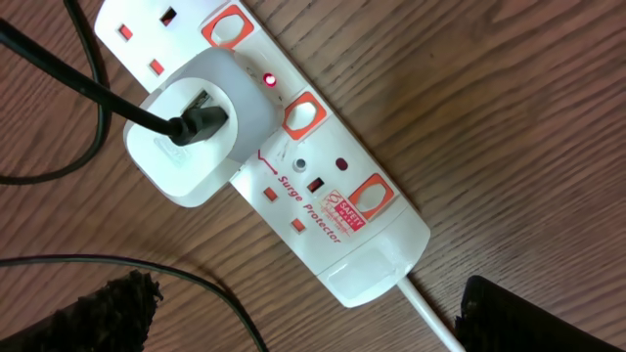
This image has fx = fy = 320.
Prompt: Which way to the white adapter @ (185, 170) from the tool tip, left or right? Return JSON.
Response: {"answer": "left"}

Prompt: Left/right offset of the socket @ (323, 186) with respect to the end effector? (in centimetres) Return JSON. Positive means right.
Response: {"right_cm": 0.6}

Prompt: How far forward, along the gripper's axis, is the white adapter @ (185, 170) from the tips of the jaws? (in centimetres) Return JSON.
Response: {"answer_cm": 5.4}

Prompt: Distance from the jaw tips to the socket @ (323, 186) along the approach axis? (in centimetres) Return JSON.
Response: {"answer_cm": 7.3}

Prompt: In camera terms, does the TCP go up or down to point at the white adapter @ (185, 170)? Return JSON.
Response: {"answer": "up"}

